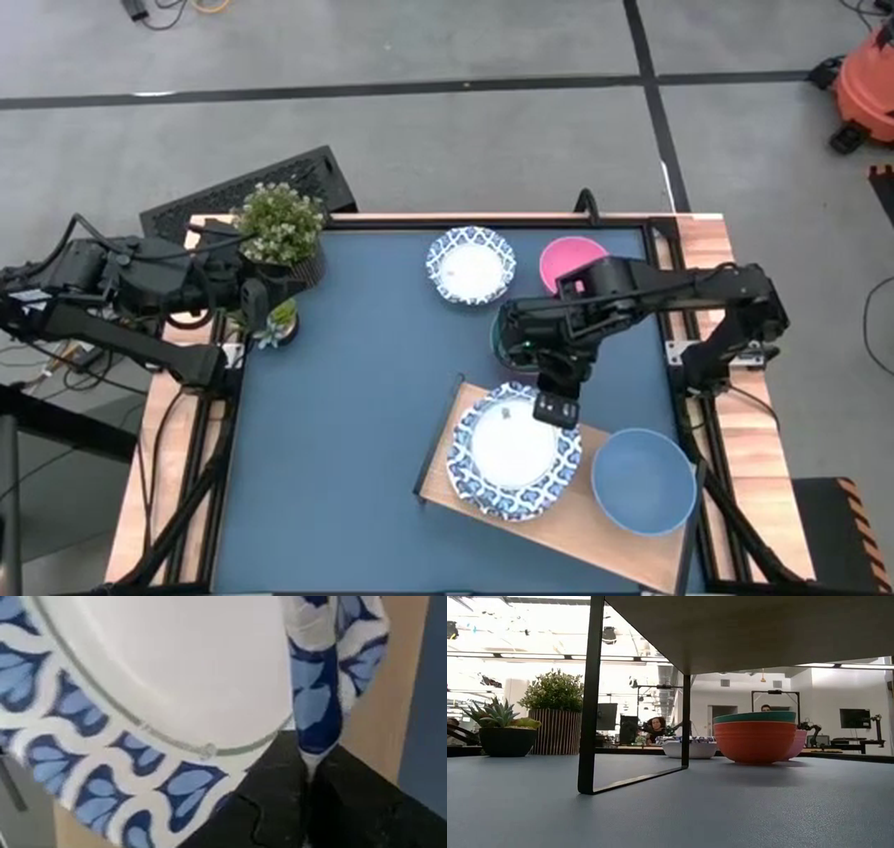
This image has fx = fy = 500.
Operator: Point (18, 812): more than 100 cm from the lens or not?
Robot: yes
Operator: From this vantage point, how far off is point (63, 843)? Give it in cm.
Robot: roughly 32.3 cm
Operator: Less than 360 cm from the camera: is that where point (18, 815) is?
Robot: yes
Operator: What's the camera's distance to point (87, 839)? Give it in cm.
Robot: roughly 31.2 cm
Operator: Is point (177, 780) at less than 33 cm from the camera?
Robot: yes
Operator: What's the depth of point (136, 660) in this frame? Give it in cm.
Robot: roughly 17.8 cm
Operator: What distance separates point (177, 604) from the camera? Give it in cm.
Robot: roughly 16.2 cm
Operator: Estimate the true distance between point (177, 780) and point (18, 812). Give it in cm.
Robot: roughly 205.4 cm
